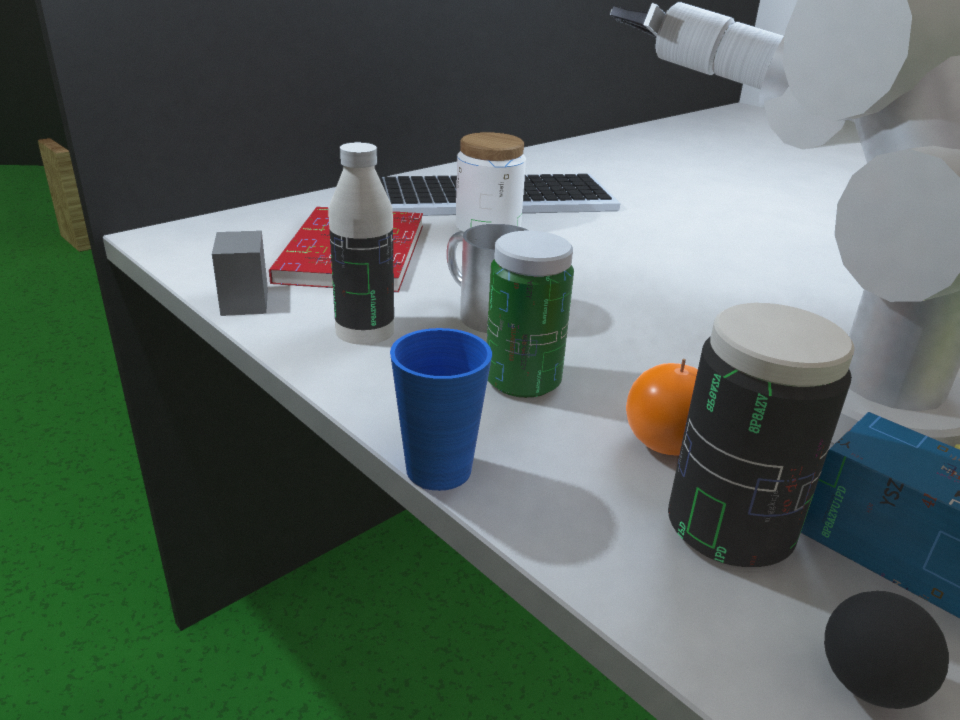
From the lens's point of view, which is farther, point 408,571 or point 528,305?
point 408,571

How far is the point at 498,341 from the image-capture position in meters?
0.62

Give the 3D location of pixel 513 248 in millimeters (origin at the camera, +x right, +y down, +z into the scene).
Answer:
(26, -85, 590)

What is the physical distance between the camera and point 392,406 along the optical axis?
0.62 meters

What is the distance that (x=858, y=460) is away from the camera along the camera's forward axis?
18.38 inches

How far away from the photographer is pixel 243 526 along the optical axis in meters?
1.23

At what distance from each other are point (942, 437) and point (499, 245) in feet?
1.16

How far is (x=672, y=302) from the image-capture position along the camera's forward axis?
2.663 ft

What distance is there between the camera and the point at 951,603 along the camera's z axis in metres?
0.45

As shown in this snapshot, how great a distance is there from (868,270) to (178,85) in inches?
29.87

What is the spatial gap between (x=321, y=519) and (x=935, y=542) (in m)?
1.07

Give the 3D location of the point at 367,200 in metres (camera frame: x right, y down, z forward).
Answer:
(-0.094, -0.133, 0.645)

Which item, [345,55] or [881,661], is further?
[345,55]

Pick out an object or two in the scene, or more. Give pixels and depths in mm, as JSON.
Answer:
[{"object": "jar", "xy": [758, 431], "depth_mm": 426}]

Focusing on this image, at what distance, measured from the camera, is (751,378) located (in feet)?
1.38

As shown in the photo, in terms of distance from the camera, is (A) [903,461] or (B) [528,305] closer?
(A) [903,461]

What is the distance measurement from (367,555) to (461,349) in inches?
37.49

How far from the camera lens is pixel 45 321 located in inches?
82.58
